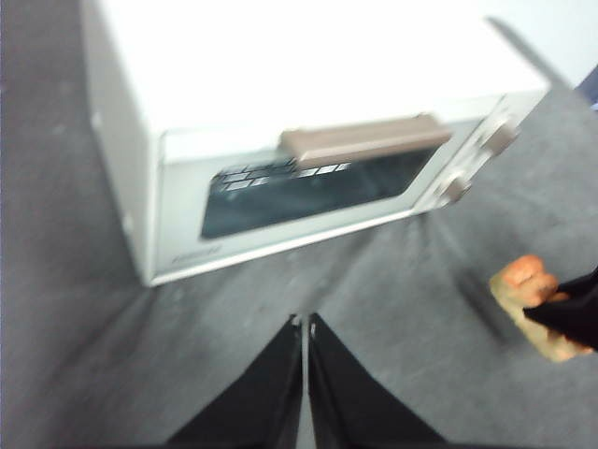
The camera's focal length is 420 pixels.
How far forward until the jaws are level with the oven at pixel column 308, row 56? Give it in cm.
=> 20.8 cm.
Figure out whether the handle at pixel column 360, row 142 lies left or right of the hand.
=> Right.
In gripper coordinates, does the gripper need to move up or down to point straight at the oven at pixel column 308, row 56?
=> Up.
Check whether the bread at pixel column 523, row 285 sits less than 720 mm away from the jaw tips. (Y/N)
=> Y.
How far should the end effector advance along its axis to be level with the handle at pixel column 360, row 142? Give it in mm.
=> 171 mm.
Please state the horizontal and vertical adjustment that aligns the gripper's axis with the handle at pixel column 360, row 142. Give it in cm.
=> 3.6 cm to the right; 2.4 cm up.
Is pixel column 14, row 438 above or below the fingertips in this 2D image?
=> Below.
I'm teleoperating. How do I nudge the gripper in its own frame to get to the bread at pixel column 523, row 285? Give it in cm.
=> 20.9 cm to the right; 12.7 cm down; 24.9 cm forward.
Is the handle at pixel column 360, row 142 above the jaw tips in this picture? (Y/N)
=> Y.
